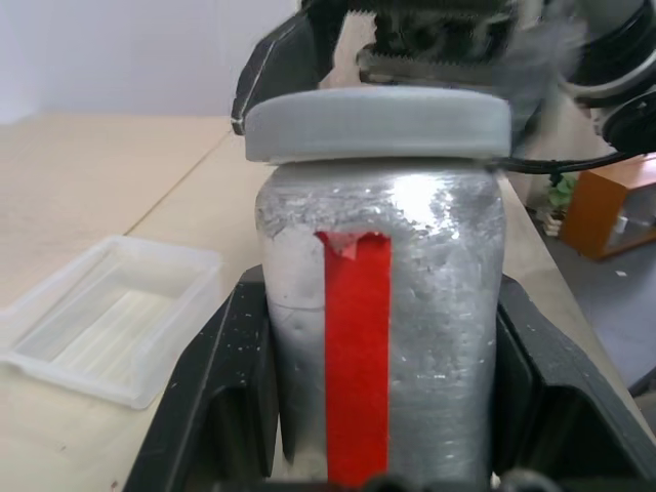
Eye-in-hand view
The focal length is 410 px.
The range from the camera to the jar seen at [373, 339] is 59 mm.
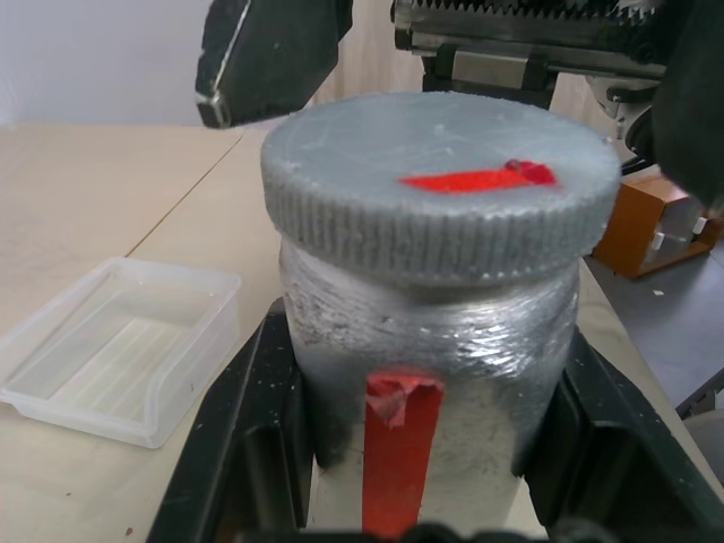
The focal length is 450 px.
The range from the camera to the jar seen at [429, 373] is 57 mm.
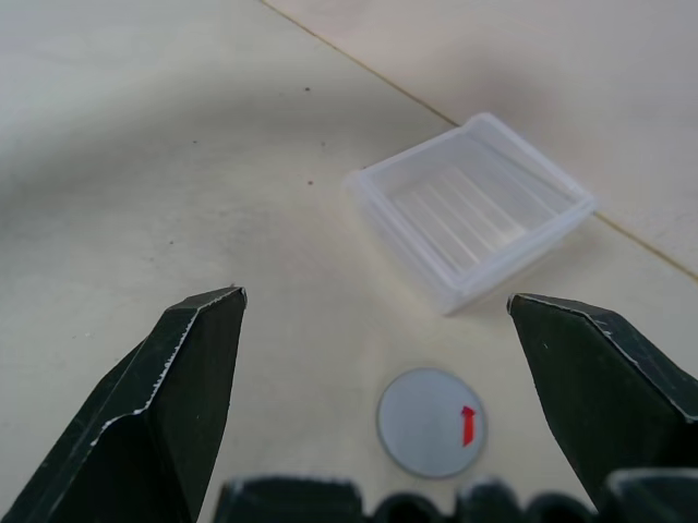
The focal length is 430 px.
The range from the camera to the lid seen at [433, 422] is 182 mm.
